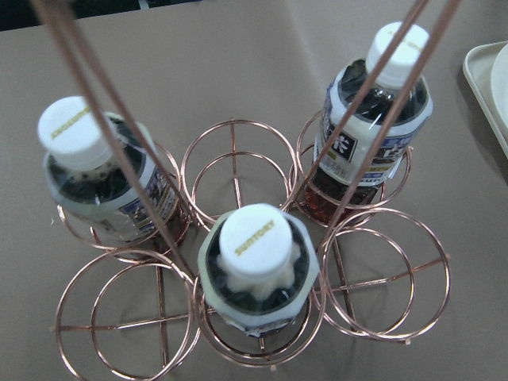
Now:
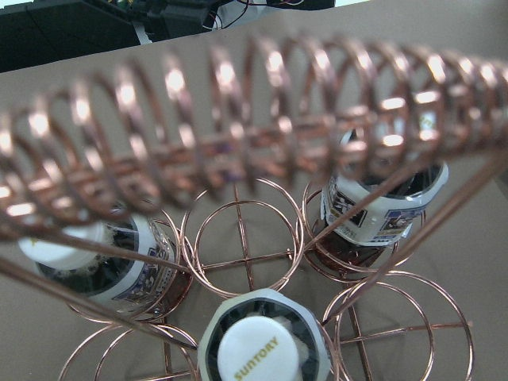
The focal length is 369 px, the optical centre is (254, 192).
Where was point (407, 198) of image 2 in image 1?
[394, 125]
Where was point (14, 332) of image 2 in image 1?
[12, 275]
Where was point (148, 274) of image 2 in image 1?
[153, 192]
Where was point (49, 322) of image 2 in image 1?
[47, 266]
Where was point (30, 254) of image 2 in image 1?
[48, 143]
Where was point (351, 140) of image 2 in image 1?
[344, 76]
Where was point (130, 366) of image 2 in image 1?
[126, 308]
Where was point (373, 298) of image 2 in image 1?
[359, 252]
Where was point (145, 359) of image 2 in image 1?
[140, 302]
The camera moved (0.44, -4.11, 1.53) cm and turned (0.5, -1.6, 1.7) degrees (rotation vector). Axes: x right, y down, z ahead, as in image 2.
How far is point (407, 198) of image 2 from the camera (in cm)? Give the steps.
Match in image 1: (394, 125)
Lens distortion: small
With the camera's turn undone = (394, 125) rotated by (-0.5, 1.6, -1.7) degrees = (404, 123)
Shift in y = 123 - 198 = -75 px
Pixels from centre = 123 - 192 = -69 px
Depth = (focal length × move down - pixels from centre × move ahead) / shift = (369 × (-4.11) - (-69) × 1.53) / (-75) = (-1516.59 - (-105.57)) / (-75) = -1411.02 / (-75) = 18.8 cm
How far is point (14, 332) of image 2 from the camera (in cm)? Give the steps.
Match in image 1: (12, 275)
Lens distortion: small
With the camera's turn undone = (12, 275) rotated by (-0.5, 1.6, -1.7) degrees = (29, 284)
Shift in y = 284 - 332 = -48 px
Pixels from centre = 284 - 192 = 92 px
Depth = (focal length × move down - pixels from centre × move ahead) / shift = (369 × (-4.11) - 92 × 1.53) / (-48) = (-1516.59 - 140.76) / (-48) = -1657.35 / (-48) = 34.5 cm
